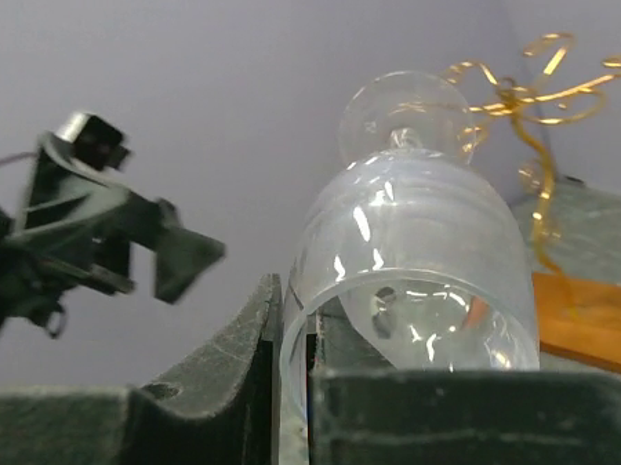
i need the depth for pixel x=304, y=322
Maybe 4.9 in.

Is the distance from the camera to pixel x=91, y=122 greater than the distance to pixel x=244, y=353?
Yes.

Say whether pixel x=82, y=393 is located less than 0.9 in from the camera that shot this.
No.

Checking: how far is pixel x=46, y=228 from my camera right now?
14.8 in or so.

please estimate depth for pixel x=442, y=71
Roughly 34.0 in.

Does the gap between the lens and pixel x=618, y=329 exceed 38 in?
No.

